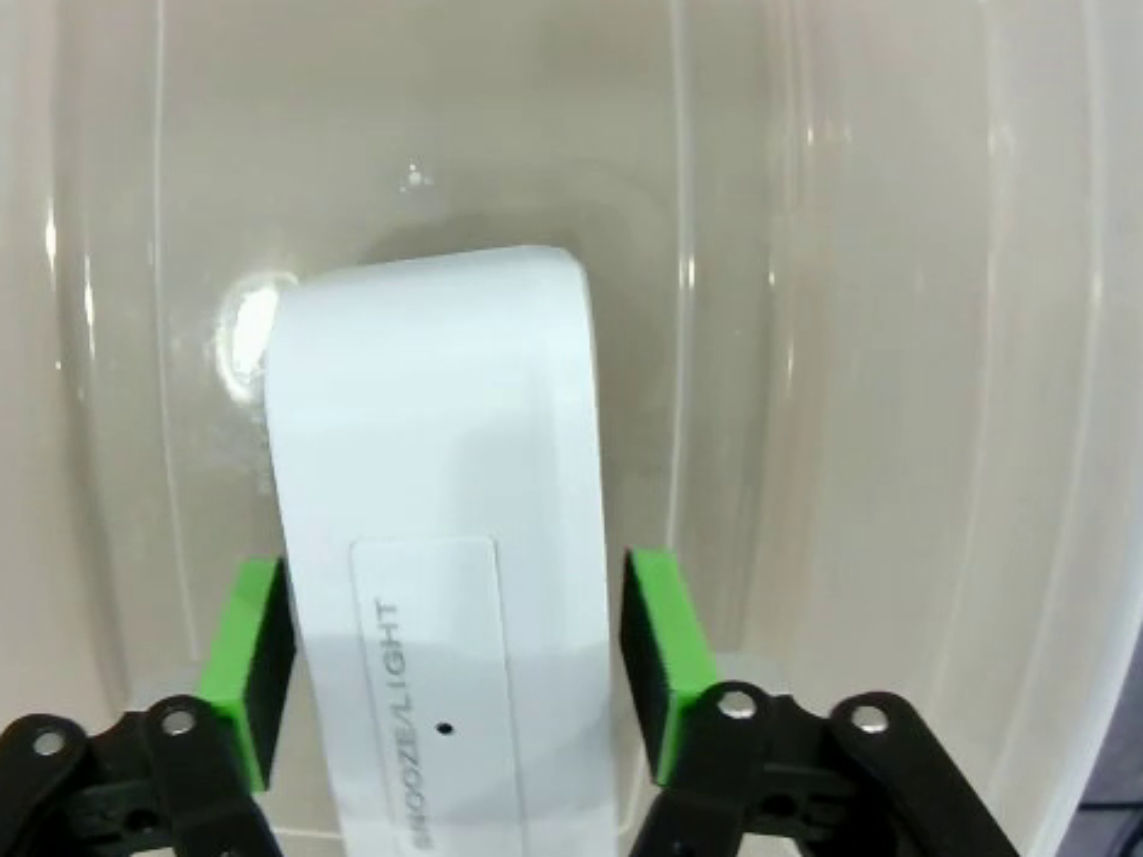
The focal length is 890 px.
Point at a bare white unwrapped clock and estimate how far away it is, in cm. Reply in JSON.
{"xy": [433, 479], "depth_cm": 12.0}
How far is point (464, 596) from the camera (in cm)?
12.2
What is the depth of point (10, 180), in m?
0.173
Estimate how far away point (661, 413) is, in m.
0.192
